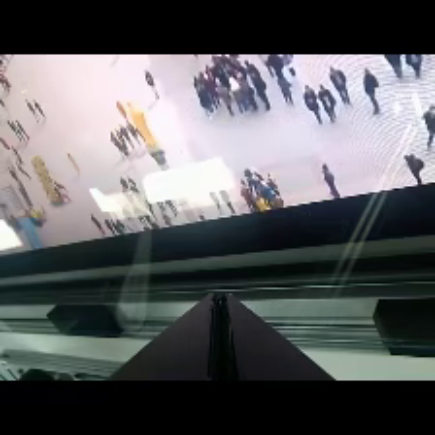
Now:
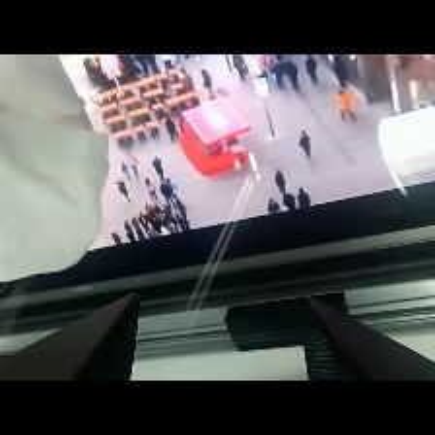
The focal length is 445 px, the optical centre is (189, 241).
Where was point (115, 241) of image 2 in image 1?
[233, 213]
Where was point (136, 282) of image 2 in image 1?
[259, 262]
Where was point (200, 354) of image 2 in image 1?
[337, 352]
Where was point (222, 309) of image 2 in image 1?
[368, 303]
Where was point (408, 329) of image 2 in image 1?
out of view
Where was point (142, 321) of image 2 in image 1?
[266, 306]
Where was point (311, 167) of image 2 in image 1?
out of view
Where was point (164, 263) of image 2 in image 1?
[292, 241]
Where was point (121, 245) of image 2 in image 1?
[240, 218]
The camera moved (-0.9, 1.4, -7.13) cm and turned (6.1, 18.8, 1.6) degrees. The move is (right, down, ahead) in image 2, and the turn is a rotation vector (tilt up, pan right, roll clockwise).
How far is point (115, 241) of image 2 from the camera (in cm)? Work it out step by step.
In image 1: (233, 213)
Lens distortion: small
Corrected for the turn = (233, 213) rotated by (-6.1, -18.8, -1.6) degrees = (85, 262)
Parallax in x = 85 - 115 = -30 px
Pixels from centre = 85 - 189 = -104 px
Depth = (focal length × move right - pixels from centre × move ahead) / parallax = (445 × (-0.9) - (-104) × (-7.13)) / (-30) = (-400.5 - 741.52) / (-30) = -1142.02 / (-30) = 38.1 cm
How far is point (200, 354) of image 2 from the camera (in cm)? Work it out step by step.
In image 1: (337, 352)
Lens distortion: small
Corrected for the turn = (337, 352) rotated by (-6.1, -18.8, -1.6) degrees = (191, 395)
Parallax in y = 395 - 354 = 41 px
Pixels from centre = 395 - 241 = 154 px
Depth = (focal length × move down - pixels from centre × move ahead) / parallax = (445 × 1.4 - 154 × (-7.13)) / 41 = (623 - (-1098.02)) / 41 = 1721.02 / 41 = 42.0 cm
